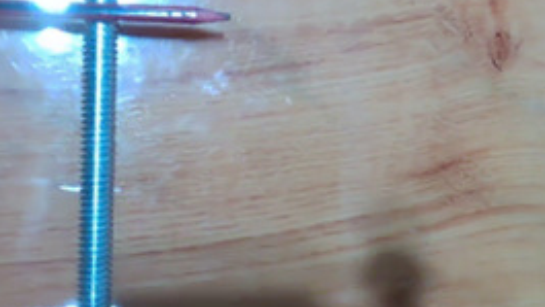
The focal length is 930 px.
- Tell me how far into the scene the surface at <303, 62> sits, measured from the camera.
- 44 centimetres.
- What distance is the surface at <286, 73> from the camera at?
- 43 centimetres.
- Is the surface at <159, 227> nearer than 67 centimetres to the camera or not?
- Yes.
